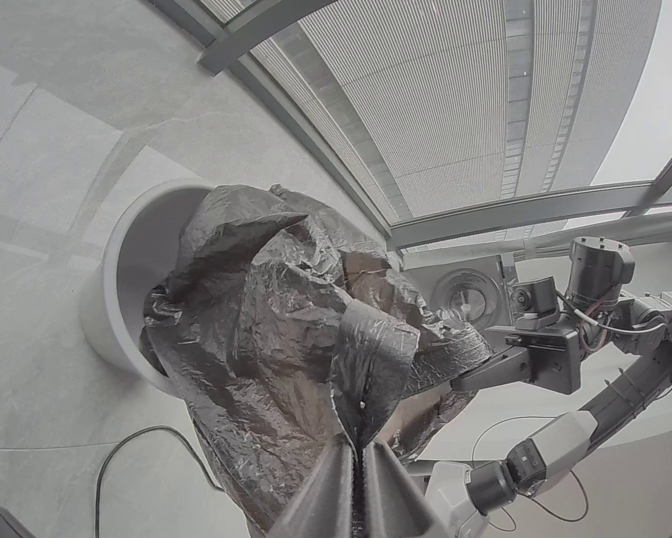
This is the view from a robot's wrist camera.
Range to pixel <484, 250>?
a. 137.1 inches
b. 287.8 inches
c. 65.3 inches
c. 65.3 inches
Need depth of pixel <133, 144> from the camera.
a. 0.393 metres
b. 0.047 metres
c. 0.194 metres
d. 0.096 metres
a. 0.393 metres
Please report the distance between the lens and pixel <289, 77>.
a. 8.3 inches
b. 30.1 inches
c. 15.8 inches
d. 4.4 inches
b. 30.1 inches
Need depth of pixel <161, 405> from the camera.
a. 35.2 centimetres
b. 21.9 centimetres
a. 35.2 centimetres
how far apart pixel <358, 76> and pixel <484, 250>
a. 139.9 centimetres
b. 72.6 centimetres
a. 139.9 centimetres
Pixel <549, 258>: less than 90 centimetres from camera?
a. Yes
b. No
b. No
